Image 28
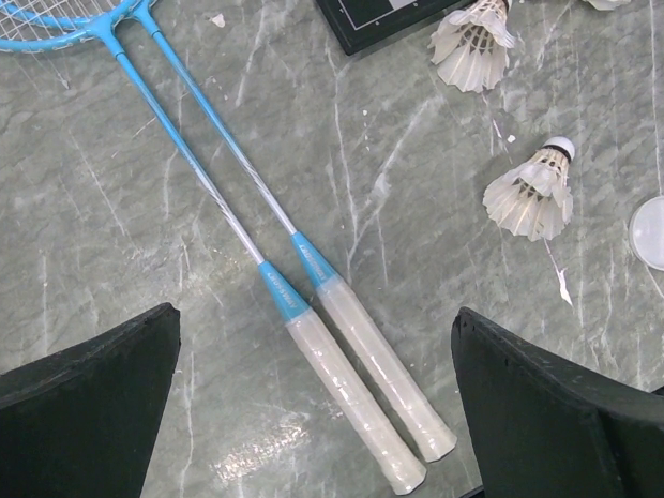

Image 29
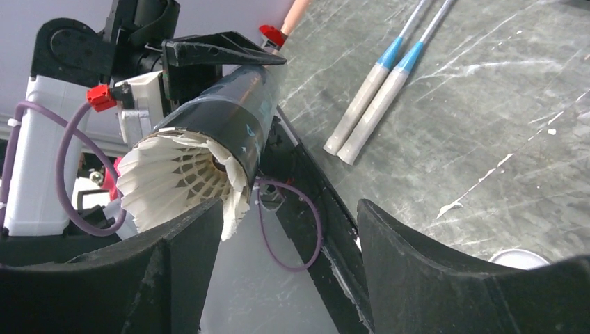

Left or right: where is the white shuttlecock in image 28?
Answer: right
